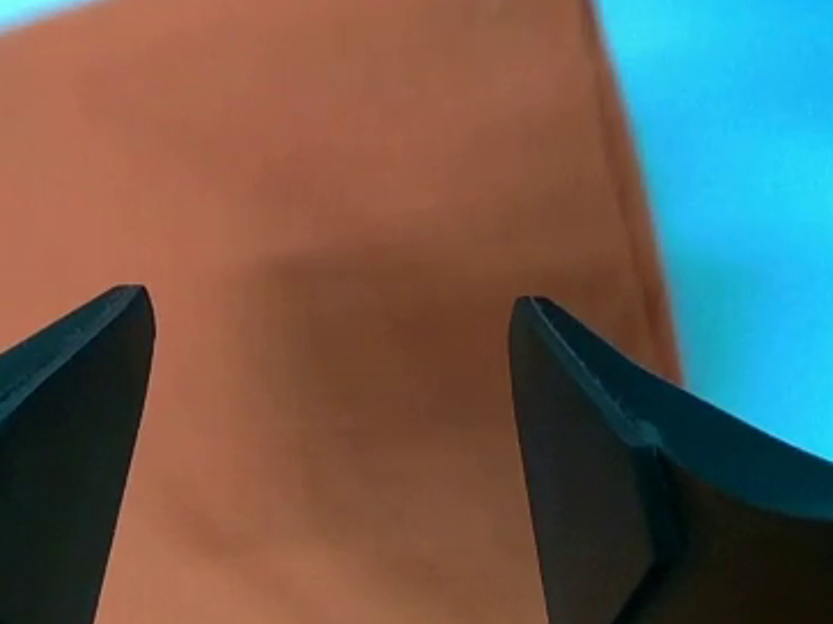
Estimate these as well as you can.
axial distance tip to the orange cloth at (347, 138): 5 centimetres.
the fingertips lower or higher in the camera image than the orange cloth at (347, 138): Lower.
